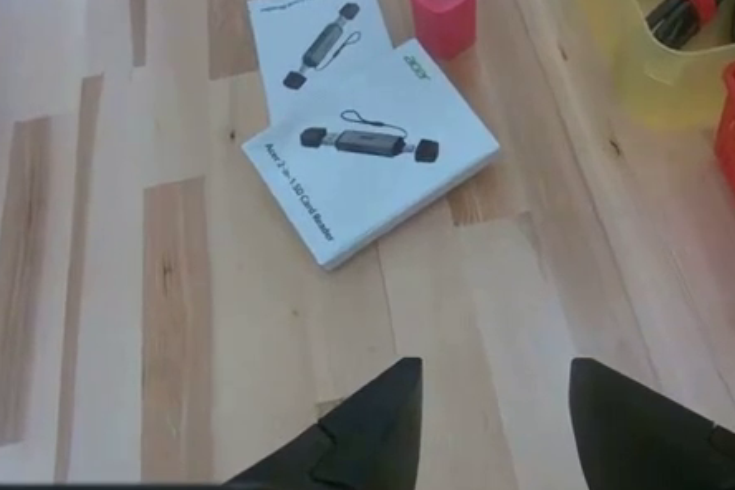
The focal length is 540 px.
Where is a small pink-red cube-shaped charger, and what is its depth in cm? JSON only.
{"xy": [457, 15], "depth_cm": 31.8}
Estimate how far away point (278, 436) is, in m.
0.263
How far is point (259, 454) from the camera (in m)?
0.260
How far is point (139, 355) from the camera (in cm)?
28.4
